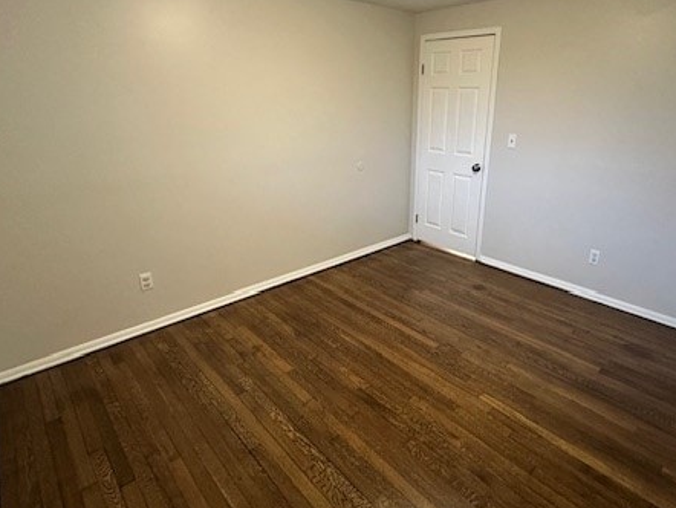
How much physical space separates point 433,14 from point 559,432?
3.48 meters

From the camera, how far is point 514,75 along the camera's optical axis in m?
2.97

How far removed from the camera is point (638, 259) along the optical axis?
2596 millimetres

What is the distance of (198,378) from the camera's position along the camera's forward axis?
93.6 inches

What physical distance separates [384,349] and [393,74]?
2.60 meters

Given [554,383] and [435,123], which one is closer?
[554,383]

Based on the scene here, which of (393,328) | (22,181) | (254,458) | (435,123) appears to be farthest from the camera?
(435,123)

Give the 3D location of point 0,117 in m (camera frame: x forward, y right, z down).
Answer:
(2.13, -1.63, -0.69)

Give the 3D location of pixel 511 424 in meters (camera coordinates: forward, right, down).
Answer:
(1.88, 0.87, 0.84)

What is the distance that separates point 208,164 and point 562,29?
108 inches

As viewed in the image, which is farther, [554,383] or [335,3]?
[335,3]

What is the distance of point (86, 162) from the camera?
94.8 inches

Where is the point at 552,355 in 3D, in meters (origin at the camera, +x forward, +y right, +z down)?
(2.34, 1.36, 0.63)

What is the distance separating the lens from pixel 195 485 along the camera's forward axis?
1.76m

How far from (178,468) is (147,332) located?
1.23 metres

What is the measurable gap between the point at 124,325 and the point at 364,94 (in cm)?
260

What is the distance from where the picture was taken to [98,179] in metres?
2.47

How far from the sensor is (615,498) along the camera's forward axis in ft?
4.93

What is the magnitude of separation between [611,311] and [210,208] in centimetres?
308

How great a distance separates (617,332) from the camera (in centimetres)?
250

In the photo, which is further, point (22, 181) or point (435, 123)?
point (435, 123)

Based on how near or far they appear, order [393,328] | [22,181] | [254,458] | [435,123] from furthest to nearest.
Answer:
[435,123], [393,328], [22,181], [254,458]

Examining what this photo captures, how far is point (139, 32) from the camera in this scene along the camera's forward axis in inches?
93.0
